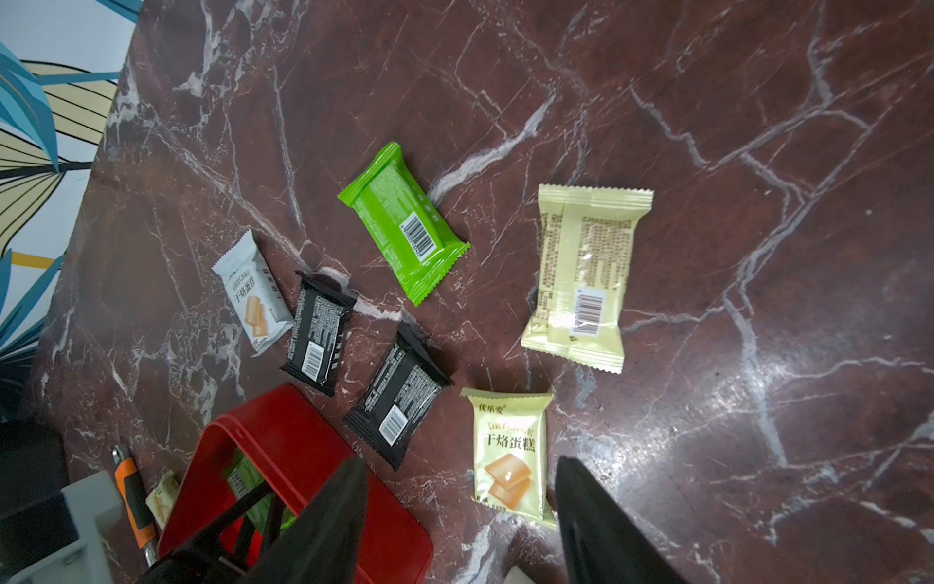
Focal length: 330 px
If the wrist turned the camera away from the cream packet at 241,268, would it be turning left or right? Right
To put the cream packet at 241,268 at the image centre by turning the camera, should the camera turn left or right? Left
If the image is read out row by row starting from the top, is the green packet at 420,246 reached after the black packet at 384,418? No
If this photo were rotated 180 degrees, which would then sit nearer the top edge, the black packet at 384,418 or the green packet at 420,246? The black packet
